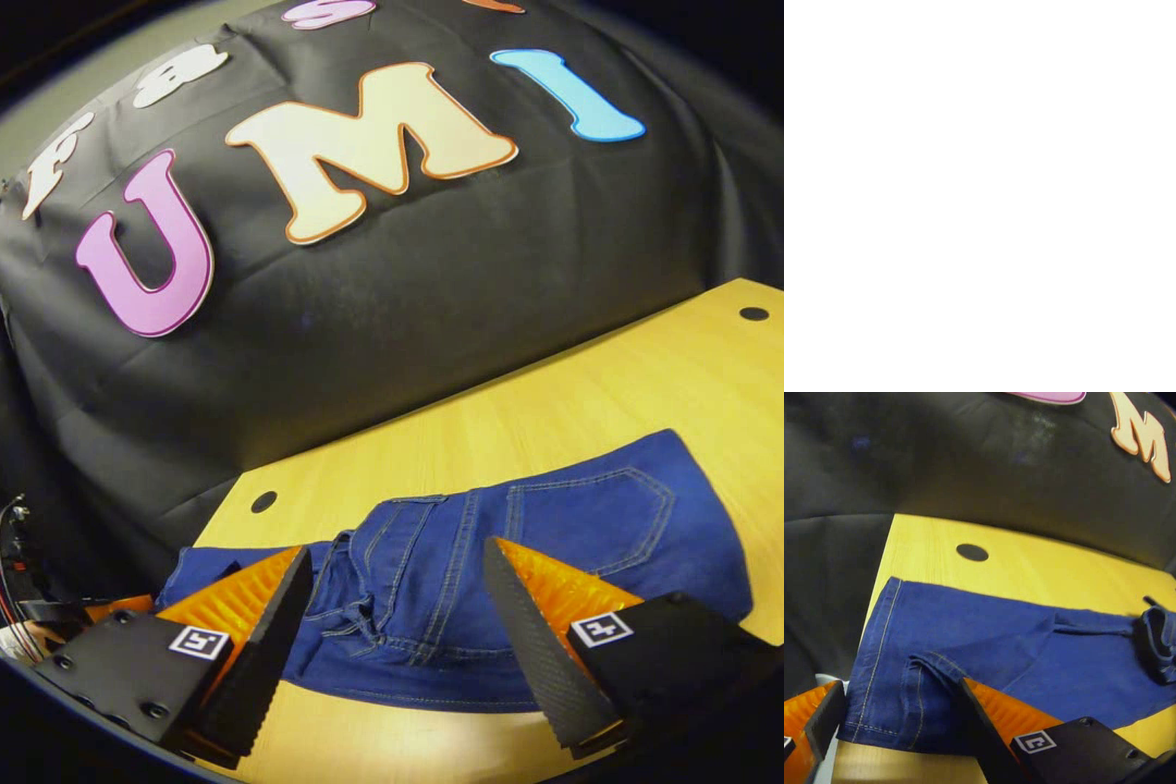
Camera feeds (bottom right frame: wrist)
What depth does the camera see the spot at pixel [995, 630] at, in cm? around 24.2 centimeters
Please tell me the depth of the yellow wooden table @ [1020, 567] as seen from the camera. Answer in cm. around 38.9 centimeters
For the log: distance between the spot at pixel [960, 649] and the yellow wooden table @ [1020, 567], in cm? around 22.7 centimeters
